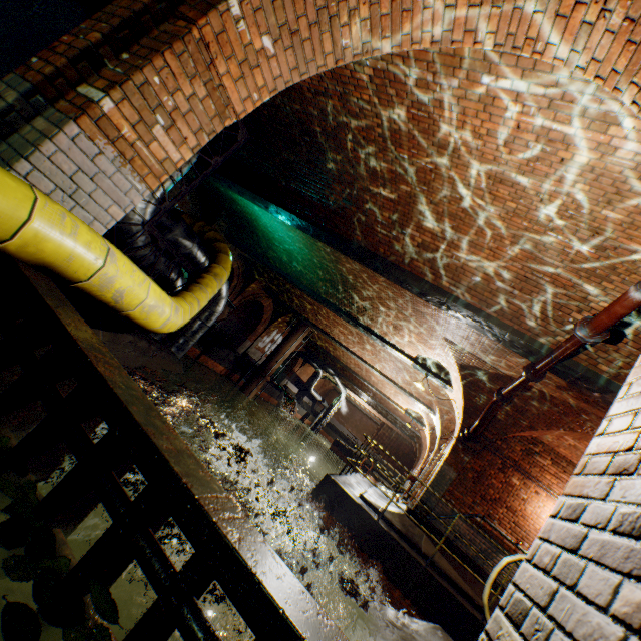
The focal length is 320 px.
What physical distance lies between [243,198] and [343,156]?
555 cm

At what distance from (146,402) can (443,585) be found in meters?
7.86

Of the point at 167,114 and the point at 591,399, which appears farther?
the point at 591,399

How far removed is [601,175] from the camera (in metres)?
3.34

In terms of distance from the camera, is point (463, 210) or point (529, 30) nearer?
point (529, 30)

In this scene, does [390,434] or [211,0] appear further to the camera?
[390,434]

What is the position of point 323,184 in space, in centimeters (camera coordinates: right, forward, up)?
(5, 693, 293)

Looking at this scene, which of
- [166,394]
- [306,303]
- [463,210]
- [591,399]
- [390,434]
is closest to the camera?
[166,394]

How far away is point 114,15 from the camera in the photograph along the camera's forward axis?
2215 mm

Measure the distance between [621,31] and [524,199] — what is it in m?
2.44

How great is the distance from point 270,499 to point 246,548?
22.9 m

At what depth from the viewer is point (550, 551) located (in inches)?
42.4

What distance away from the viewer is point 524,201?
13.8 ft

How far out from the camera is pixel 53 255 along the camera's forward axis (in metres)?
1.97

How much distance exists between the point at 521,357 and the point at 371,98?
18.8 ft

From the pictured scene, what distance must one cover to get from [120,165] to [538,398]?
370 inches

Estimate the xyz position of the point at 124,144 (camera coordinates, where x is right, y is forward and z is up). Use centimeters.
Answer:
(-140, 230, 126)

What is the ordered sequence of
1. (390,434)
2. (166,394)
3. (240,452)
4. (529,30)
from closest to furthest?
(529,30) → (166,394) → (240,452) → (390,434)

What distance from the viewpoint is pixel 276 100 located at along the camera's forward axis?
5.93 m

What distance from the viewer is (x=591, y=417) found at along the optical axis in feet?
23.3

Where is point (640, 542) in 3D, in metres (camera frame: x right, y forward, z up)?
(0.77, 0.77, -0.53)

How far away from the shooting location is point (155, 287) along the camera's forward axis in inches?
112

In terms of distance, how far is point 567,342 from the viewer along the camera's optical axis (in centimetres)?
486
